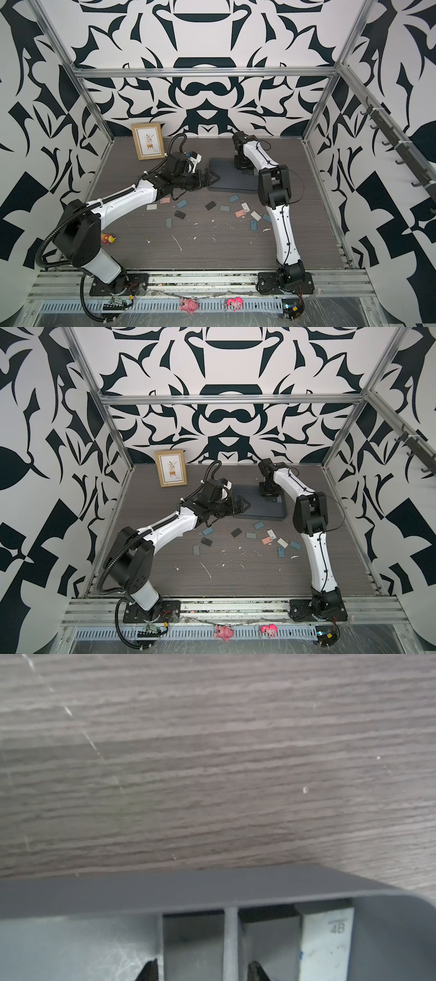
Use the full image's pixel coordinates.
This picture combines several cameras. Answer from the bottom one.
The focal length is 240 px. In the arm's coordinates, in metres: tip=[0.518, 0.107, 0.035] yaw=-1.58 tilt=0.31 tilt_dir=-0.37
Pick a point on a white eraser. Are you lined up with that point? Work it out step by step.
White eraser: at (325, 953)
Spot straight below the gripper: (208, 969)
Error right in the image ≈ 0.051 m
Error up in the image ≈ 0.001 m
Image right, in the arm's axes = (cos(yaw), sin(yaw)) = (cos(-1.58), sin(-1.58)) = (-0.009, -1.000)
Image up, in the arm's axes = (-sin(yaw), cos(yaw)) = (1.000, -0.009)
Move = error right × image right + error up × image up = 0.051 × (-0.009, -1.000) + 0.001 × (1.000, -0.009) = (0.001, -0.051) m
New position = tip + move = (0.518, 0.107) + (0.001, -0.051) = (0.519, 0.056) m
Distance to move = √(0.001² + (-0.051)²) = 0.051 m
Lined up (within 0.02 m)? 0.051 ≥ 0.02, so no
